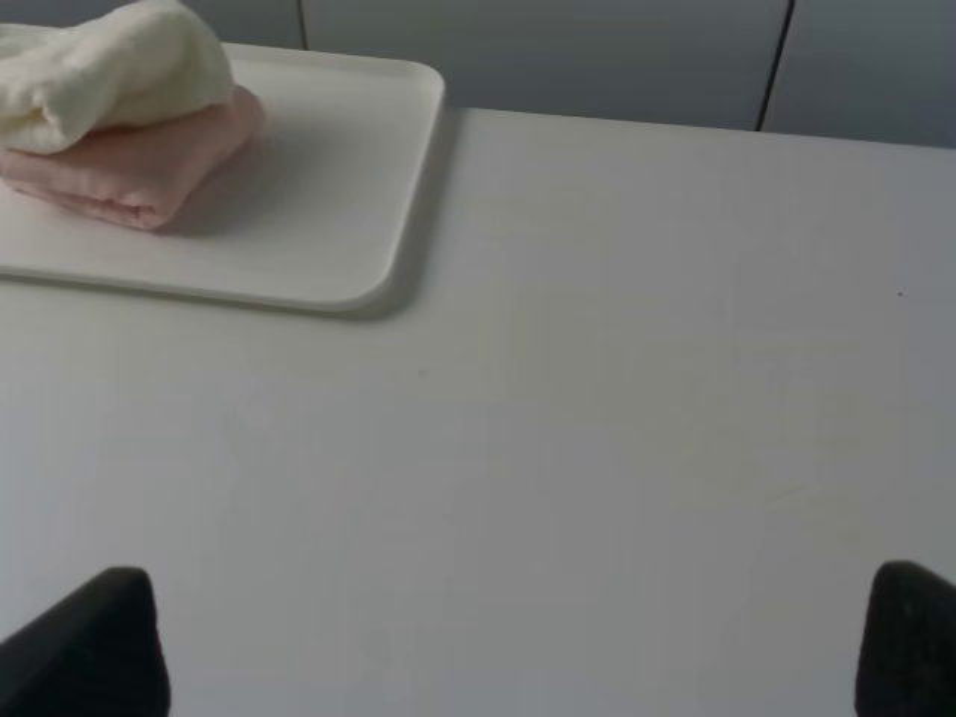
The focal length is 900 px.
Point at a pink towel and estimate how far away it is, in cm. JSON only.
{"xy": [144, 156], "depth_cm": 53.0}
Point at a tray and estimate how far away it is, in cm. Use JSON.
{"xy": [323, 223], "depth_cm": 55.9}
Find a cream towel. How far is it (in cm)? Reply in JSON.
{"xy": [114, 67], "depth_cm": 48.1}
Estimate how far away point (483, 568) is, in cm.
40.7
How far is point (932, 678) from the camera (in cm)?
10.1
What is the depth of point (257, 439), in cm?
45.0
